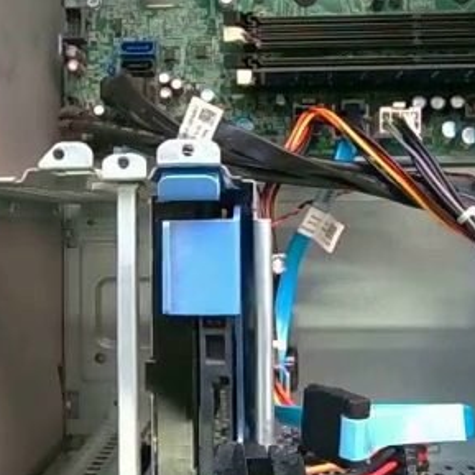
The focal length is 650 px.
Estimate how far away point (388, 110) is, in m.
0.295
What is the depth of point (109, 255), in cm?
33.5
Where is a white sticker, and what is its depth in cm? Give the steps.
Position in the image: (319, 225)
Endpoints: (304, 216), (338, 240)
Size in the image = √((338 − 304)² + (240 − 216)²) = 42 px
Physical size ≈ 1.8 cm
Depth = focal length × physical size ÷ size in the image = 650 × 1.8 ÷ 42 = 27.9 cm
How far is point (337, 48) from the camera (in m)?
0.310
